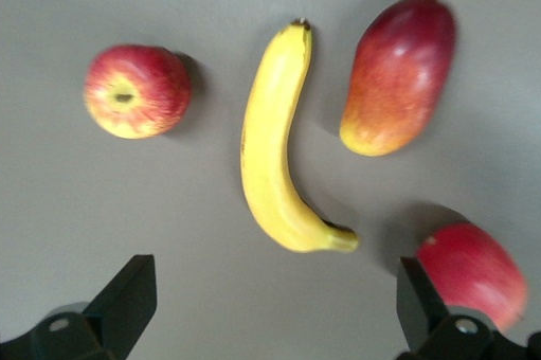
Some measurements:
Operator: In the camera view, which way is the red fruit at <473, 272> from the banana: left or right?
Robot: right
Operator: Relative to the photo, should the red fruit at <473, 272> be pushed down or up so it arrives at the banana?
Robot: up
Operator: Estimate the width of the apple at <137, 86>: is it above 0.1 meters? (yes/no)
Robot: no
